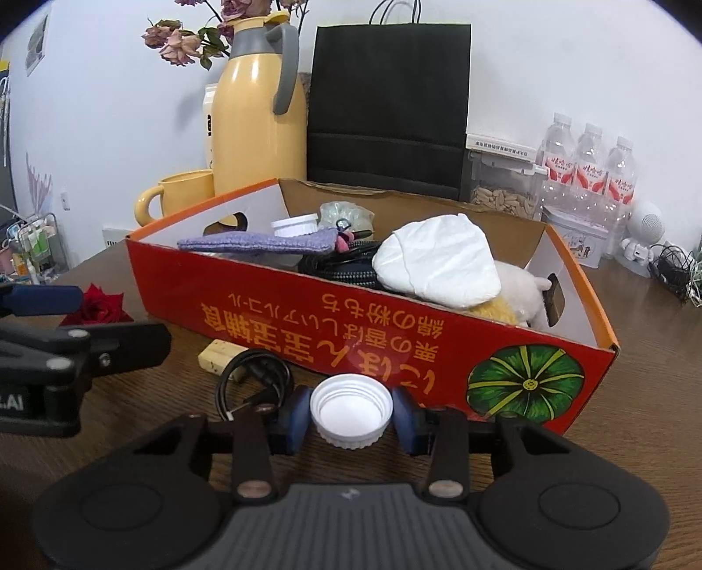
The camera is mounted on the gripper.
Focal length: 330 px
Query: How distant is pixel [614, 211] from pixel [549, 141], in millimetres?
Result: It's about 164 mm.
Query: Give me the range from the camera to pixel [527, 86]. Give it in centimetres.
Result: Estimated at 39.5 cm.
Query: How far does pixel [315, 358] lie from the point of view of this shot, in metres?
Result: Roughly 0.184 m from the viewpoint.
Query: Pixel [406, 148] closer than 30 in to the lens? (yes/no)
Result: Yes
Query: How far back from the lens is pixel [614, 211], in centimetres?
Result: About 39.8 cm.
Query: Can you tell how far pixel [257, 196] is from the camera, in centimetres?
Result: 34.6 cm from the camera.
